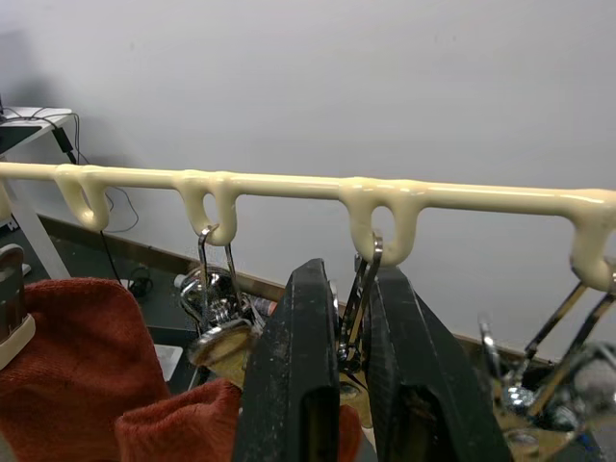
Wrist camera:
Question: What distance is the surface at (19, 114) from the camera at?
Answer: 91.0 centimetres

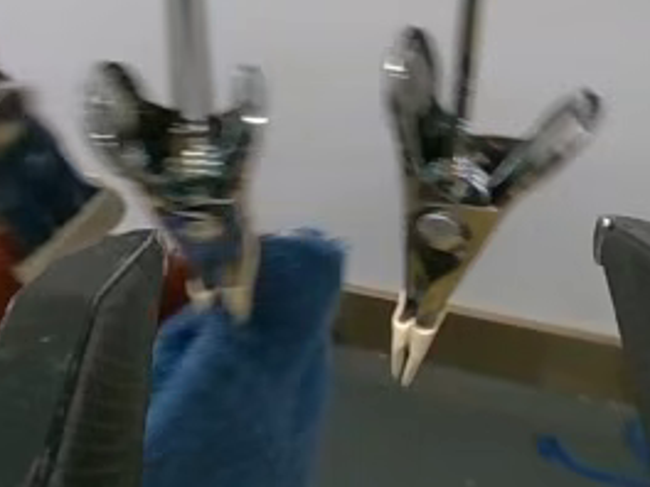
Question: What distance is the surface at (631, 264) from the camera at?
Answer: 10.1 centimetres

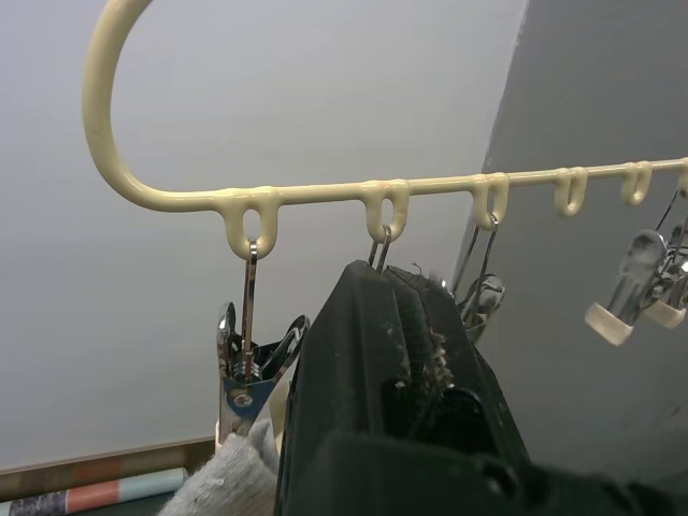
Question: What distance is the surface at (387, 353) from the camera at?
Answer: 6.5 centimetres

